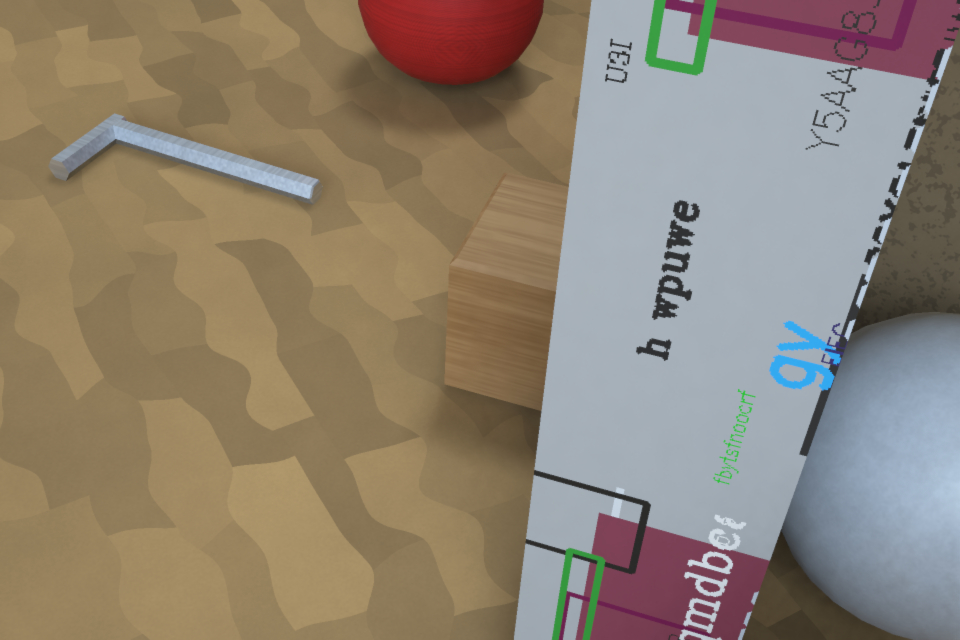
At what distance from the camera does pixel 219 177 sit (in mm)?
357

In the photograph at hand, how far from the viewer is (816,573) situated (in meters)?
0.223

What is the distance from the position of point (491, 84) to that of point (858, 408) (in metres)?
0.234

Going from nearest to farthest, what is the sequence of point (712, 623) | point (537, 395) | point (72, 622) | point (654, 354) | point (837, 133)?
1. point (837, 133)
2. point (654, 354)
3. point (712, 623)
4. point (72, 622)
5. point (537, 395)

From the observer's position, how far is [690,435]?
0.160 meters

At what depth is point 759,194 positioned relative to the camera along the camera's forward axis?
13.3 centimetres

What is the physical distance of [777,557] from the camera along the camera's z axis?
254 millimetres

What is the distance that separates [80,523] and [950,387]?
7.26 inches

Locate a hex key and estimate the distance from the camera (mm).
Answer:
[182,155], 357 mm

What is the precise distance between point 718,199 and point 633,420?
40 millimetres

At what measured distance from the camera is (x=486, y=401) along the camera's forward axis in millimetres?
287

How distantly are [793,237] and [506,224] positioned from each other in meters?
0.143

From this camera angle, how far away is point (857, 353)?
0.721ft

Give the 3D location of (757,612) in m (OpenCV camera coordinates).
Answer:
(0.060, 0.063, 0.242)

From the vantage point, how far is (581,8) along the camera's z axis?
46.1 cm

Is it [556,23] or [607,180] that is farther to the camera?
[556,23]

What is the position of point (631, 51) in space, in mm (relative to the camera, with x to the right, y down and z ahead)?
(17, -30, 126)
